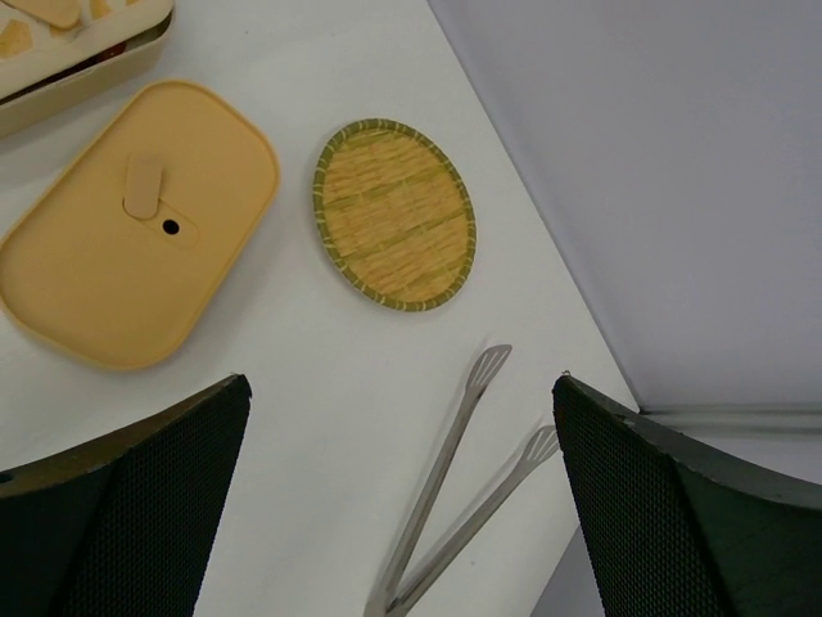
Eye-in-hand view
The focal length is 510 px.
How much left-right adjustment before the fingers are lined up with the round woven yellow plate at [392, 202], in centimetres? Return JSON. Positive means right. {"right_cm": -1.2}
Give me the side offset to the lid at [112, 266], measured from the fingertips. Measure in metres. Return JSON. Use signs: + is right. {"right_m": -0.165}
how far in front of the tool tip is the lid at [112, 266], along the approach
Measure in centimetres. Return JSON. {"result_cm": 12.2}
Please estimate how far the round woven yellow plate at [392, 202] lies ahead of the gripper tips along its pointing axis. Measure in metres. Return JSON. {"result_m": 0.297}
